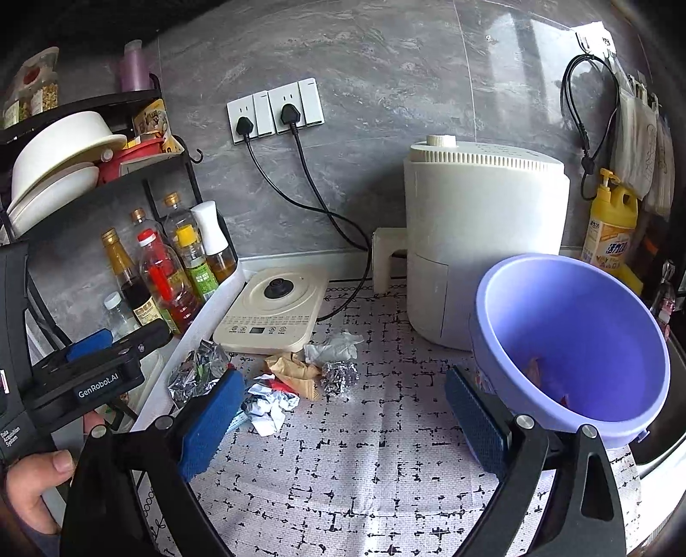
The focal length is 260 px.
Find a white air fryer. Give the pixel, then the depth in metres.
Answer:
(480,240), 0.232 metres

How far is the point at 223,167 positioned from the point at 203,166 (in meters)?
0.052

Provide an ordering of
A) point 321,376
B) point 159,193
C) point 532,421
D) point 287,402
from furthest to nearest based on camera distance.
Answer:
1. point 159,193
2. point 321,376
3. point 287,402
4. point 532,421

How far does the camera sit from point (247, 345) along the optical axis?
37.1 centimetres

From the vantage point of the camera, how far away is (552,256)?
7.90 inches

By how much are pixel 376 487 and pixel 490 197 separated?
302mm

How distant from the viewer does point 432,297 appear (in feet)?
1.000

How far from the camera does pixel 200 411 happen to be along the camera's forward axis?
78mm

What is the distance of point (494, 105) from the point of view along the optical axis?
0.307 m

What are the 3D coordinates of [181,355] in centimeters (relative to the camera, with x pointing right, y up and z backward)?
(-26.9, -10.3, -37.1)

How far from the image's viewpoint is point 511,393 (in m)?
0.116

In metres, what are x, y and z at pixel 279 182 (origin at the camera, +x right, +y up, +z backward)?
(-0.119, 0.210, -0.455)

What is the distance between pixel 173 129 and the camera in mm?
392

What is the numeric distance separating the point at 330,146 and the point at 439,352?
37.6 centimetres

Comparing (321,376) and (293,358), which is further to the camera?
(321,376)

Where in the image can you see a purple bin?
[579,343]

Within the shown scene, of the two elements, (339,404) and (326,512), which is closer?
(326,512)

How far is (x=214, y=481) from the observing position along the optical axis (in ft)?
0.724

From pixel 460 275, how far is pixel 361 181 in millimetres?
266
